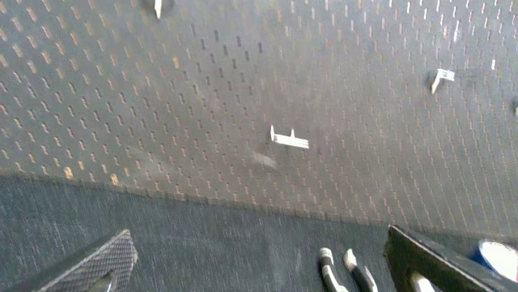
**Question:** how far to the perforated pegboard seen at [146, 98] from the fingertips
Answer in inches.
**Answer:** 10.1 inches.

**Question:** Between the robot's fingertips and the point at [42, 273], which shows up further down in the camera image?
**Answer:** The point at [42, 273].

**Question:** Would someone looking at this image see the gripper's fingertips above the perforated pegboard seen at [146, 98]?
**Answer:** No.

